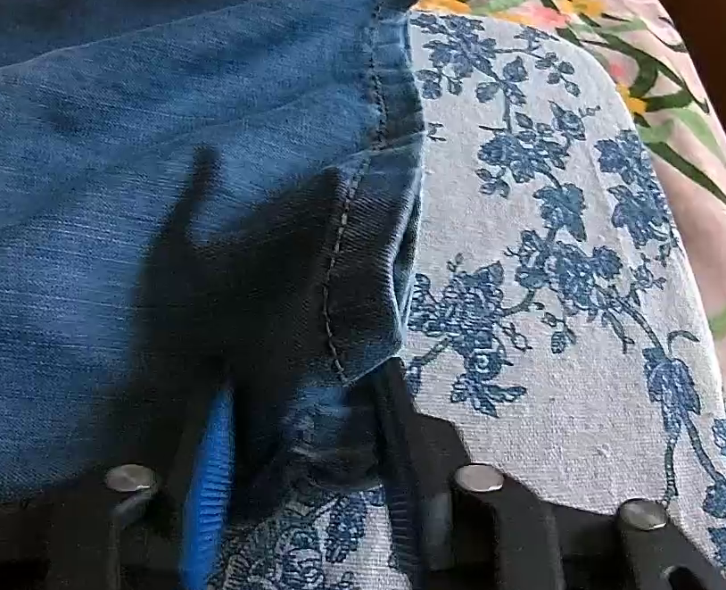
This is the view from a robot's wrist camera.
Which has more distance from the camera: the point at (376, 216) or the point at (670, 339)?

the point at (670, 339)

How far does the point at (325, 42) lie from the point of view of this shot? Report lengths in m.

0.178 m

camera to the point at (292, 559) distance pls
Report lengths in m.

0.118 m

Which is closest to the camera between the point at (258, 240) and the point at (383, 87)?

the point at (258, 240)

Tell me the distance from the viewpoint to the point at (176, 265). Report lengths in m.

0.137 m

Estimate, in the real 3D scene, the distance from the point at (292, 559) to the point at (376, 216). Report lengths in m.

0.082 m

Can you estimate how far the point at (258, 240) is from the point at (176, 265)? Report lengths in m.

0.022 m

